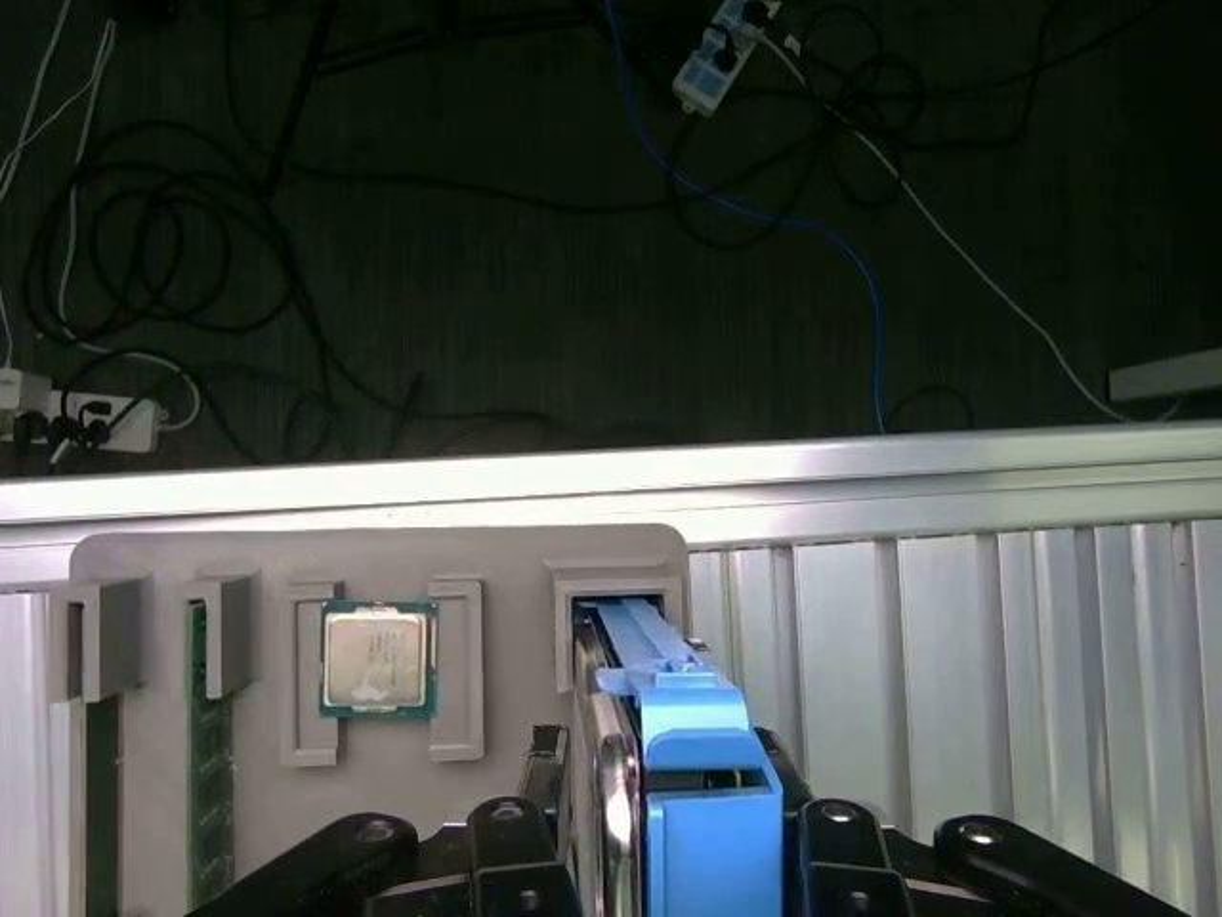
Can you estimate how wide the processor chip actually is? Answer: approximately 3.5 centimeters
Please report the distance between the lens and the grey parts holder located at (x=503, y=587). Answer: approximately 25.9 centimeters
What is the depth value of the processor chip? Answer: approximately 24.4 centimeters
